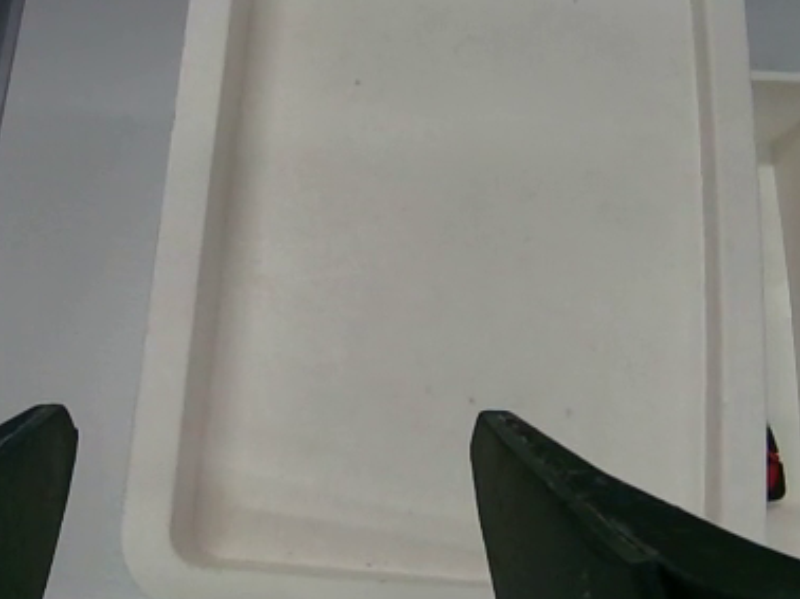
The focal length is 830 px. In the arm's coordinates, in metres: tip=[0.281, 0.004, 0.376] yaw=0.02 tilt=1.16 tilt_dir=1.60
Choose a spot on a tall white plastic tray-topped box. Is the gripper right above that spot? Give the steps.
Tall white plastic tray-topped box: at (462, 191)
Where the gripper would land: (288, 485)
Error right in the image: about 0.060 m
Error up in the image: about 0.101 m
Image right, in the arm's axes = (cos(yaw), sin(yaw)) = (cos(0.02), sin(0.02)) = (1.000, 0.020)
Image up, in the arm's axes = (-sin(yaw), cos(yaw)) = (-0.020, 1.000)
Move = error right * image right + error up * image up = 0.060 * (1.000, 0.020) + 0.101 * (-0.020, 1.000) = (0.058, 0.102) m
New position = tip + move = (0.281, 0.004) + (0.058, 0.102) = (0.339, 0.106) m
Length of the move = sqrt(0.058^2 + 0.102^2) = 0.117 m
Lined up (within 0.02 m)? 0.117 >= 0.02, so no
